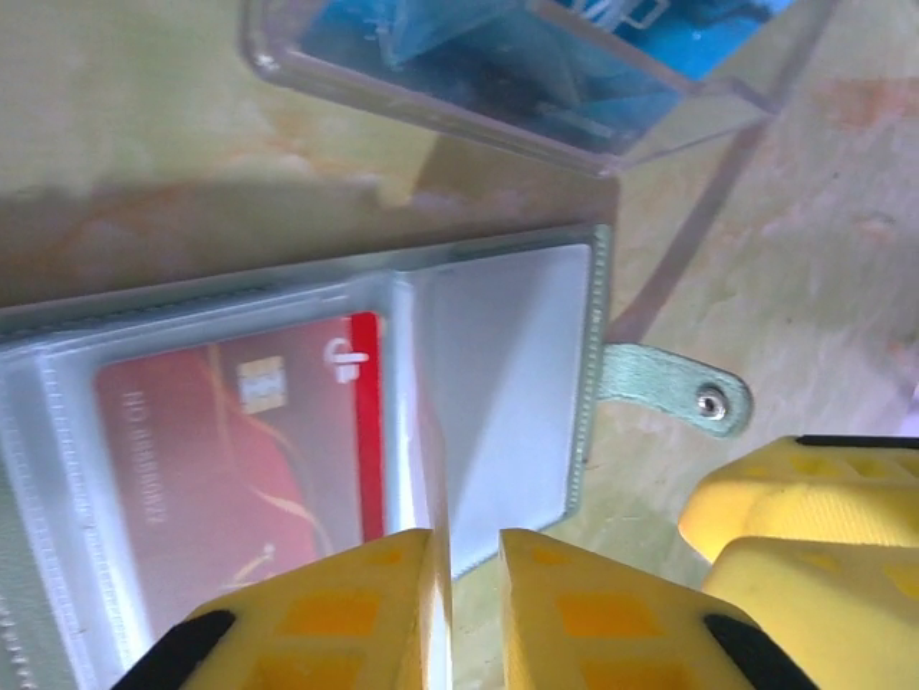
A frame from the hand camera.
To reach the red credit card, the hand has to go left.
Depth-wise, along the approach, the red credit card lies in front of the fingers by 0.7 in.
